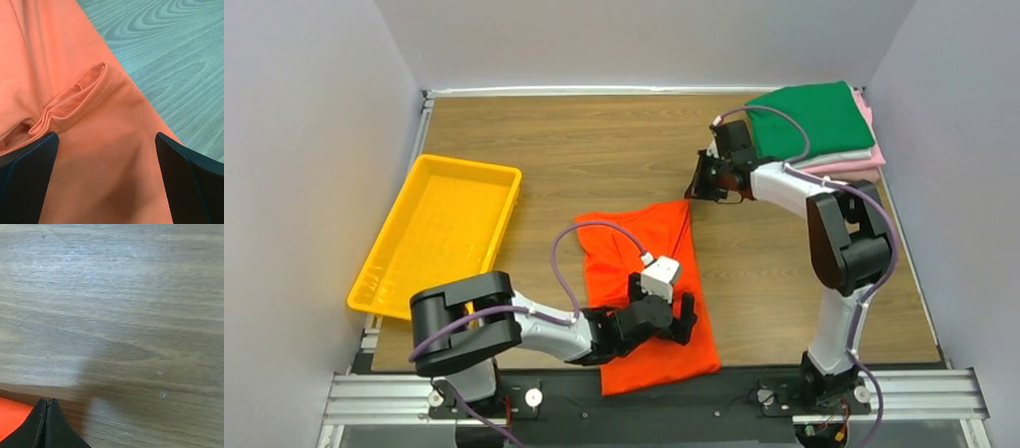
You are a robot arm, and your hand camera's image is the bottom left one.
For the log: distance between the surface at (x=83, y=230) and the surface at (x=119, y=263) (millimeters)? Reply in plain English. It's about 23 mm.
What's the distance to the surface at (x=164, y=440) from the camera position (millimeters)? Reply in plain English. The surface at (x=164, y=440) sits about 157 mm away.
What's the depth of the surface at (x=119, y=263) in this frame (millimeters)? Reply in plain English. Roughly 147 mm.
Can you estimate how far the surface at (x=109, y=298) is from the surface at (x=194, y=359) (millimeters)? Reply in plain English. ~48 mm
